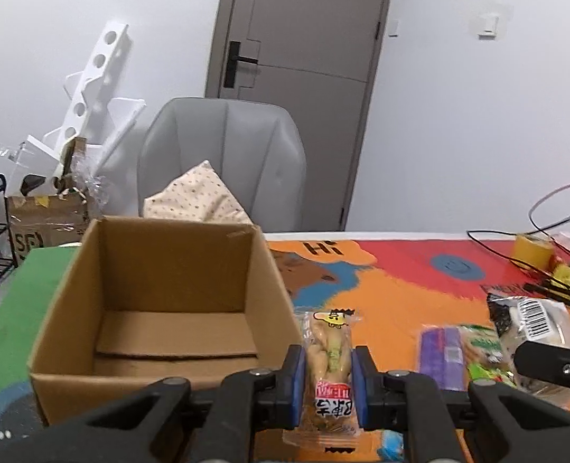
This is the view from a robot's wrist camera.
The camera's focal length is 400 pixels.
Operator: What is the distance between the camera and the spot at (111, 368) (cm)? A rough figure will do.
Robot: 29
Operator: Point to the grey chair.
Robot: (223, 157)
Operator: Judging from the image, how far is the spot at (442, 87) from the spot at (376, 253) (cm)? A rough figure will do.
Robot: 120
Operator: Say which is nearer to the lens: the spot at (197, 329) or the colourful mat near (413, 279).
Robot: spot at (197, 329)
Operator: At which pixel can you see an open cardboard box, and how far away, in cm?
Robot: (165, 300), 38 centimeters
